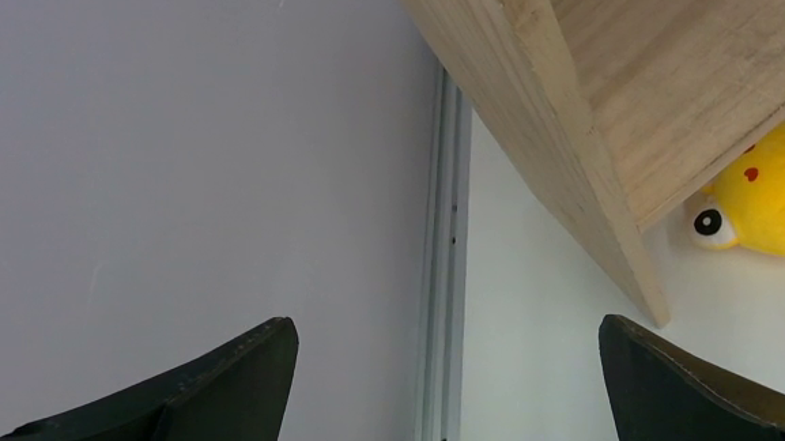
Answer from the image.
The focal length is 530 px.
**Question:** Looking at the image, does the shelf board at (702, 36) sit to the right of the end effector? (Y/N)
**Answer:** Y.

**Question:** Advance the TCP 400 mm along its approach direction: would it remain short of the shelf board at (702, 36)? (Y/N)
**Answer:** N.

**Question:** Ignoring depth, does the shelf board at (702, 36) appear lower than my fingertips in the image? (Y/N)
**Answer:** N.

